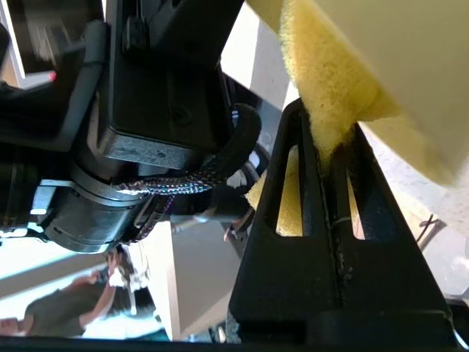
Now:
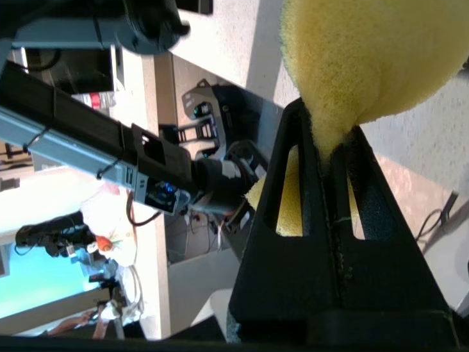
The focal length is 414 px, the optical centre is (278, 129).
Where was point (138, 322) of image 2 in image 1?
[146, 289]
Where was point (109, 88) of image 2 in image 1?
hidden
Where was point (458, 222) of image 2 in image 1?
hidden
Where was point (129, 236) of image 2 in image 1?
hidden
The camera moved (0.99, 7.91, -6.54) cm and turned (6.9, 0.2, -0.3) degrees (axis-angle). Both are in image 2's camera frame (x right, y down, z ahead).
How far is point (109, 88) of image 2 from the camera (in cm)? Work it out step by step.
Match in image 1: hidden, so can't triangulate
Depth ~ 143.2 cm
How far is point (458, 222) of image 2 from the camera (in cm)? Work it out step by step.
Match in image 1: hidden, so can't triangulate
Depth ~ 110.2 cm
